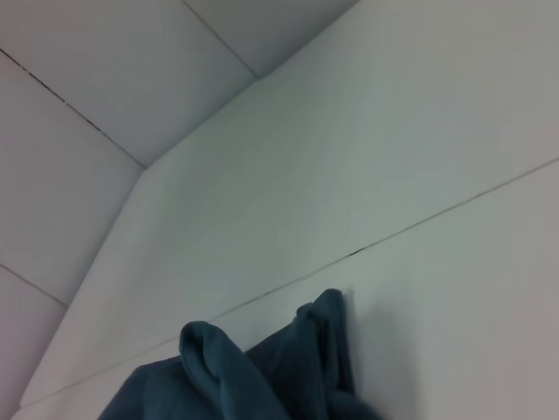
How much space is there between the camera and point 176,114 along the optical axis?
1.096 m

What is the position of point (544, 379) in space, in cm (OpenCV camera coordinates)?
(13.6, 8.7, 29.2)

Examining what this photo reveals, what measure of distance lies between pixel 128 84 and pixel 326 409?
84.6cm

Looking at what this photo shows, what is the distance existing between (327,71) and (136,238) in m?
0.437

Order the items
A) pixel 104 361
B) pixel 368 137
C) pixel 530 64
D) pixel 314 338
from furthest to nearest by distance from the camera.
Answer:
pixel 104 361 > pixel 368 137 > pixel 530 64 > pixel 314 338

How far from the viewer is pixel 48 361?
36.50 inches

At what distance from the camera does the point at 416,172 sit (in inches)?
19.51

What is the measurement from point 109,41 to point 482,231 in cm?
81.1

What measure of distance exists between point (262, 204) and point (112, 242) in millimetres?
497

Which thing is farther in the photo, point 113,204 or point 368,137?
point 113,204

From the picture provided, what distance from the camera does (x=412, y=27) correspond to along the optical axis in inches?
27.13

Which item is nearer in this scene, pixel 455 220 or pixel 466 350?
pixel 466 350

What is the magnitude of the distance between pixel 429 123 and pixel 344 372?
0.834 feet

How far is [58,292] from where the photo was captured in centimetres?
102.6

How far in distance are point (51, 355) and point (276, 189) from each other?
1.691 feet

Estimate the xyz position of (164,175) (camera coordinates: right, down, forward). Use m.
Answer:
(-0.222, -0.068, 1.095)

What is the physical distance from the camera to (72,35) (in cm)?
100.3

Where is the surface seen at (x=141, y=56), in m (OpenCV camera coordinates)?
(-0.245, -0.272, 1.013)

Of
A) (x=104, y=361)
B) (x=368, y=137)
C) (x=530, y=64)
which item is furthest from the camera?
(x=104, y=361)

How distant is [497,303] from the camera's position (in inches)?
13.56

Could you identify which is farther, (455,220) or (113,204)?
(113,204)

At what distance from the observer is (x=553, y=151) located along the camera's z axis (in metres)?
0.393

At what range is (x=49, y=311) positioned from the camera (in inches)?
39.58
